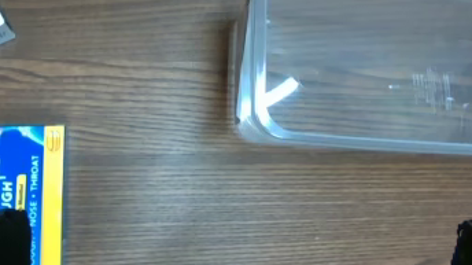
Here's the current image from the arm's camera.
Work out how far left or right the container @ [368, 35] is from the claw.
A: left: 11.8 centimeters
B: right: 11.8 centimeters
B
remaining end effector advance to the container?
A: 19.1 centimeters
B: 52.5 centimeters
C: 31.7 centimeters
D: 86.9 centimeters
C
